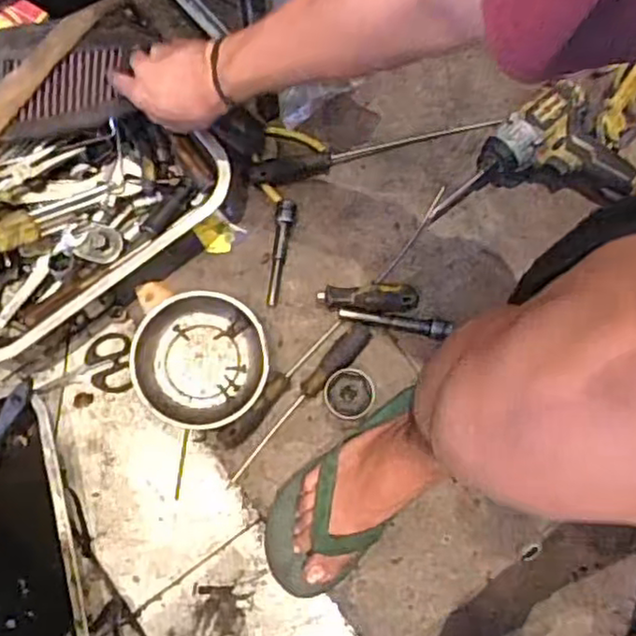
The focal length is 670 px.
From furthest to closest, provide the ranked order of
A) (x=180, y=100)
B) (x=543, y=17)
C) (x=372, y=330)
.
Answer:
(x=372, y=330) → (x=180, y=100) → (x=543, y=17)

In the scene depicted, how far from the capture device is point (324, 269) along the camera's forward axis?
77.2cm

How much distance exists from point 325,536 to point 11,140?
1.737ft

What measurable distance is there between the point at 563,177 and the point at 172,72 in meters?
0.447

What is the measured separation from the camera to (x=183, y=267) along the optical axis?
765mm

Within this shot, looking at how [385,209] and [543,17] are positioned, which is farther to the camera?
[385,209]

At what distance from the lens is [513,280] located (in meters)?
0.763

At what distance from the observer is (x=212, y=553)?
0.730m

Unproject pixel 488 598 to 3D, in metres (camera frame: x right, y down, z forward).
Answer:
(0.181, 0.297, 0.706)

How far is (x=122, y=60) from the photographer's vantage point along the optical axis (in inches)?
27.70

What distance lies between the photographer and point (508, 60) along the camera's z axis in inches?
14.56

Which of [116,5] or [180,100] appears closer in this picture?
[180,100]

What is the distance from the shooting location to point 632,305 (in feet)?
0.873

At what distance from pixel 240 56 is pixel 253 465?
420 millimetres

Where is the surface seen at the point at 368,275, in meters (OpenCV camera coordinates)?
(0.058, -0.049, 0.772)

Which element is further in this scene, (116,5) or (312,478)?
(116,5)

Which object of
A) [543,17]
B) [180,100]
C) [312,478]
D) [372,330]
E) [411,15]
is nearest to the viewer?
[543,17]

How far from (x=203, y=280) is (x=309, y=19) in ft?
1.145

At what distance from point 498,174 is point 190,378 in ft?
1.383

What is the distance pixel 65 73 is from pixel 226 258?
258 millimetres

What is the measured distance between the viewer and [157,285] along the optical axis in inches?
29.49

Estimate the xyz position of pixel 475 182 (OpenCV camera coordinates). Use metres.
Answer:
(0.184, -0.158, 0.777)

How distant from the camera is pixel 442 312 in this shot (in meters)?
0.756
